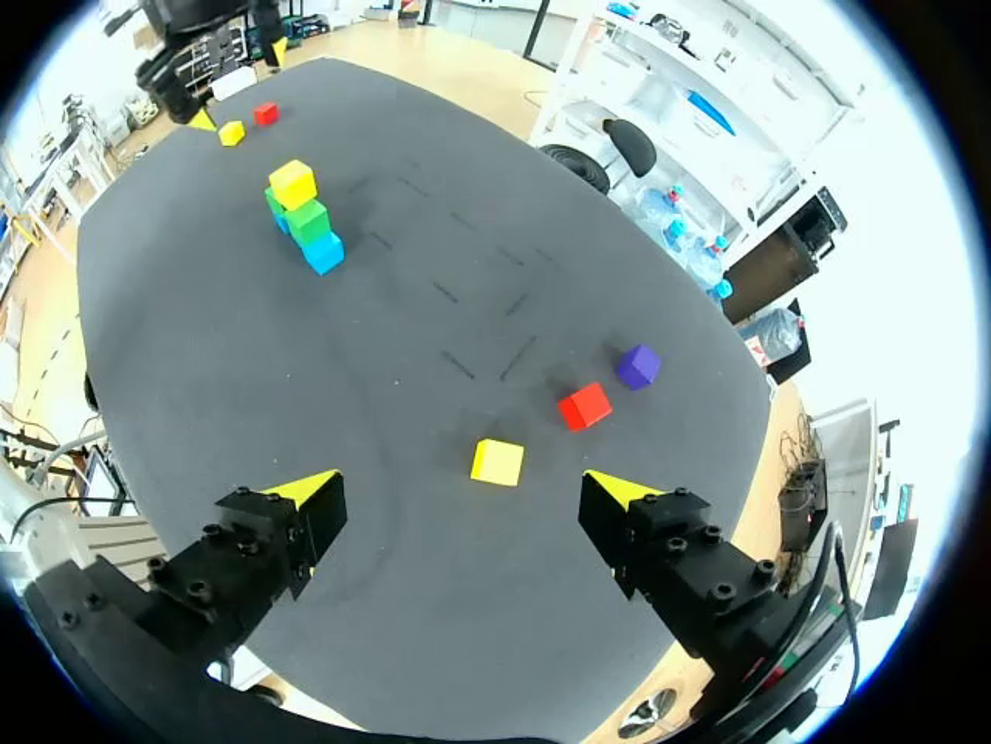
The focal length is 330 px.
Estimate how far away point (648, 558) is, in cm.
5.8
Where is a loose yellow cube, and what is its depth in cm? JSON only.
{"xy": [496, 462], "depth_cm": 23.1}
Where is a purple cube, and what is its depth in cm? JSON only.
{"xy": [635, 368], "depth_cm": 28.4}
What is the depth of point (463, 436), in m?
0.26
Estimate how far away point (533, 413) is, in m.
0.28
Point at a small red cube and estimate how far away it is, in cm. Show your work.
Location: (584, 406)
Edge pixels: (564, 421), (606, 394)
Size in pixels = sqrt((606 - 564)**2 + (421 - 394)**2) = 50 px
Real size ~ 4.3 cm
Depth = focal length * real size / size in pixels = 330 * 4.3 / 50 = 28.4 cm
